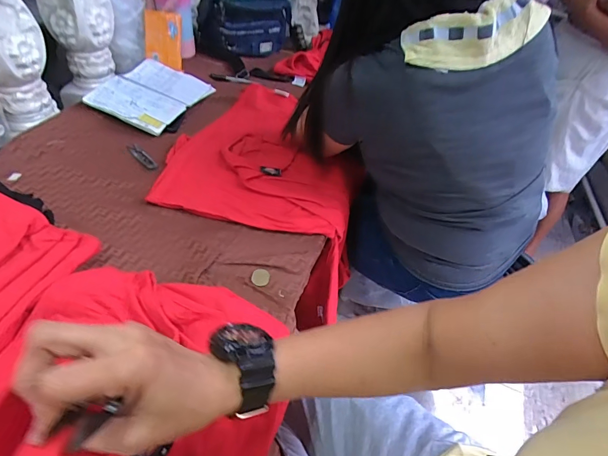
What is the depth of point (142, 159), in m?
0.744
